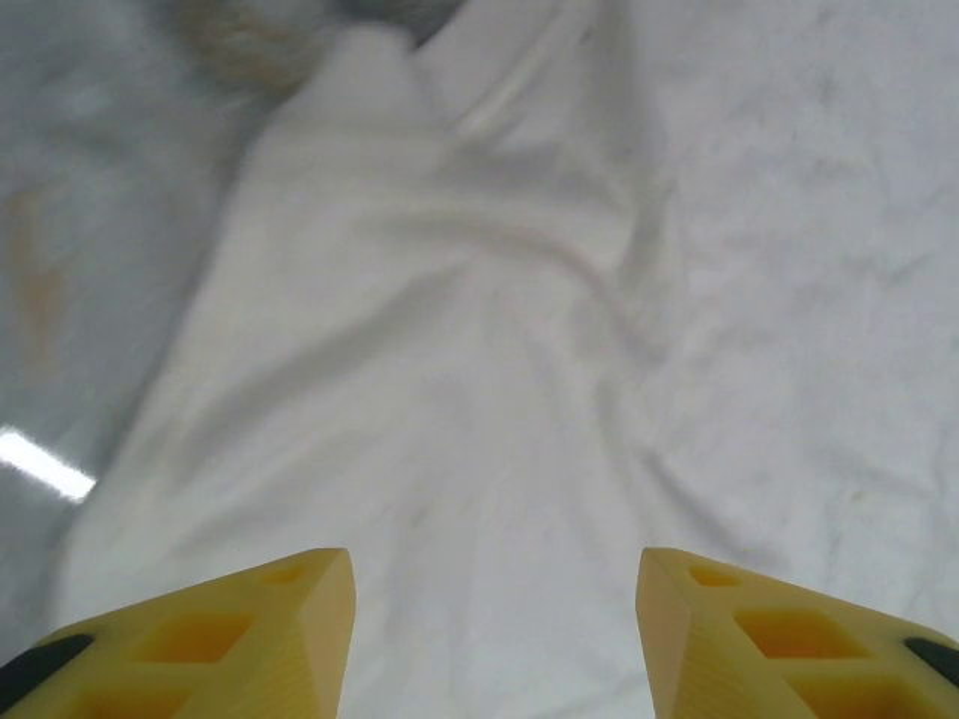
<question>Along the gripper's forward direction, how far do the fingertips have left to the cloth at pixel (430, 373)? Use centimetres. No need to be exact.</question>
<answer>10 centimetres</answer>
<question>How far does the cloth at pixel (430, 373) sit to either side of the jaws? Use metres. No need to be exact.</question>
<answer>left 0.02 metres</answer>
